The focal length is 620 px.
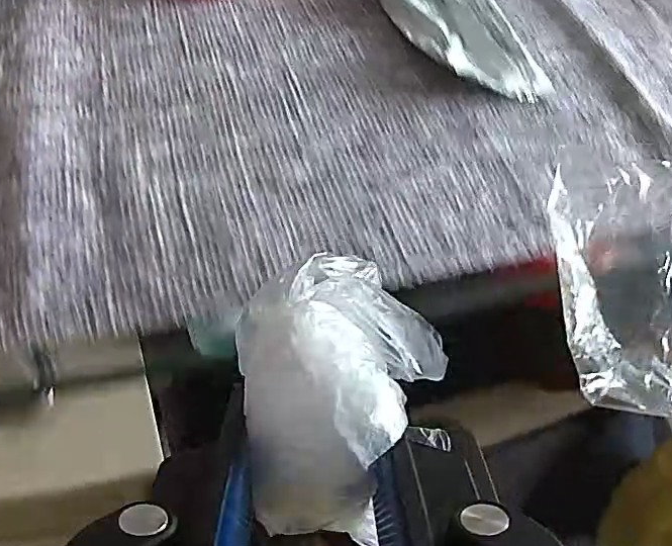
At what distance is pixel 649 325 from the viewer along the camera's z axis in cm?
15.2

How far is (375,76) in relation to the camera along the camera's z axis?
0.892 ft

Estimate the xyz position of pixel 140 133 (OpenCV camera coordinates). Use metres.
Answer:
(-0.075, -0.053, 0.228)

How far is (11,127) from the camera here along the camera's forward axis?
8.53 inches

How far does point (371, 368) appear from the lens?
0.108 metres

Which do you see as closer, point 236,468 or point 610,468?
point 236,468

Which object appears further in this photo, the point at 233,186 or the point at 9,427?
the point at 9,427

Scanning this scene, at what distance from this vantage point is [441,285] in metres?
0.215

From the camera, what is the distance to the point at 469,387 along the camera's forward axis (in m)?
0.387

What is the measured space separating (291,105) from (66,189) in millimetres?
98

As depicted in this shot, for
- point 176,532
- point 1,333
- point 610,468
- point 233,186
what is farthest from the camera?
point 610,468

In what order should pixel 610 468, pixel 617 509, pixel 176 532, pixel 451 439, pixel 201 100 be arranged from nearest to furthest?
pixel 176 532, pixel 451 439, pixel 201 100, pixel 617 509, pixel 610 468

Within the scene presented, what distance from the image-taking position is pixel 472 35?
0.293m

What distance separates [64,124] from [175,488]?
184 millimetres

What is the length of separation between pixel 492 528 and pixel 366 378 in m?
0.037

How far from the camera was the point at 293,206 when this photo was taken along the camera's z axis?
0.220 metres

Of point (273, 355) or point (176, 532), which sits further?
point (273, 355)

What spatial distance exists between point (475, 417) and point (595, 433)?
15.7 cm

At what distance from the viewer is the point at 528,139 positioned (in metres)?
0.267

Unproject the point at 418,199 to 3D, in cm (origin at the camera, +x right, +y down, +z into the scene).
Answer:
(3.1, -2.8, 23.3)

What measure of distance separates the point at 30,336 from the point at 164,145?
0.299 ft

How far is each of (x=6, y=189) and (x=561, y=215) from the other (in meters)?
0.185

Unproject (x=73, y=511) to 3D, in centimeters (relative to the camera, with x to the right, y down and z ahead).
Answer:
(-15.4, 14.2, 32.7)
